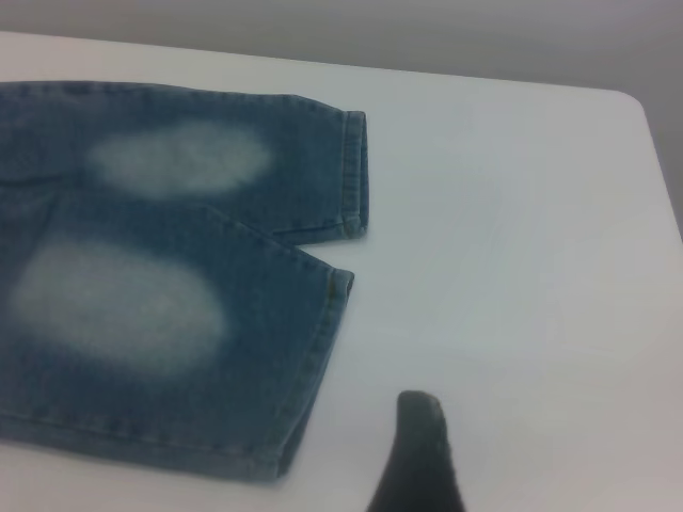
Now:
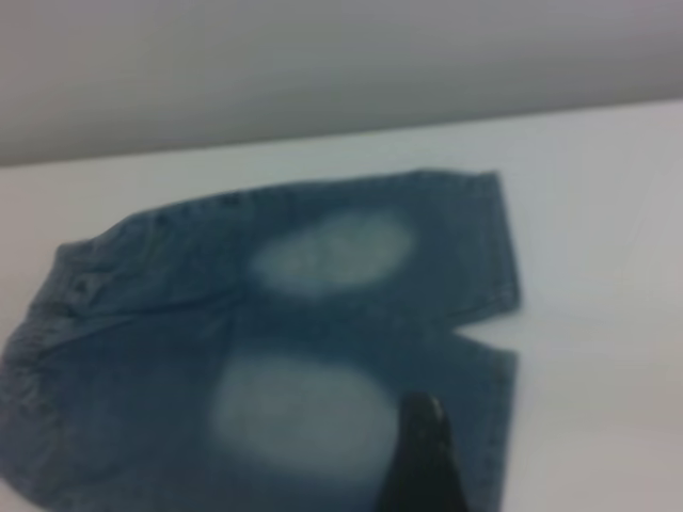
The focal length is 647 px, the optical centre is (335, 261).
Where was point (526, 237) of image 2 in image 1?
[380, 174]
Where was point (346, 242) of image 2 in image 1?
[199, 149]
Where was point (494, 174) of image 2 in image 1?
[361, 113]
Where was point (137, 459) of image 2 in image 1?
out of view
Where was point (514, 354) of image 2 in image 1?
[351, 274]
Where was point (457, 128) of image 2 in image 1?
[331, 68]
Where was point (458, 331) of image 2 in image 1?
[300, 247]
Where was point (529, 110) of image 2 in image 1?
[402, 71]
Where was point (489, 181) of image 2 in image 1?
[355, 119]
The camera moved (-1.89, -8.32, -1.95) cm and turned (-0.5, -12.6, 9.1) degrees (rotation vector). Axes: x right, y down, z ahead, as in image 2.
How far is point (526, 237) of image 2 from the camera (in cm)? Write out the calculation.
Same point in image 1: (380, 174)
Lens distortion: small
Corrected for the turn = (380, 174) rotated by (0.5, 12.6, -9.1) degrees = (511, 147)
Disparity in y = 147 - 237 = -90 px
Pixels from centre = 147 - 261 = -114 px
Depth = (focal length * move down - pixels from centre * move ahead) / disparity = (647 * (-8.32) - (-114) * (-1.95)) / (-90) = (-5383.04 - 222.3) / (-90) = -5605.34 / (-90) = 62.3 cm
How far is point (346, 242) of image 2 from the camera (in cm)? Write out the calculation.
Same point in image 1: (199, 149)
Lens distortion: small
Corrected for the turn = (199, 149) rotated by (0.5, 12.6, -9.1) degrees = (327, 157)
Disparity in y = 157 - 242 = -85 px
Pixels from centre = 157 - 261 = -104 px
Depth = (focal length * move down - pixels from centre * move ahead) / disparity = (647 * (-8.32) - (-104) * (-1.95)) / (-85) = (-5383.04 - 202.8) / (-85) = -5585.84 / (-85) = 65.7 cm
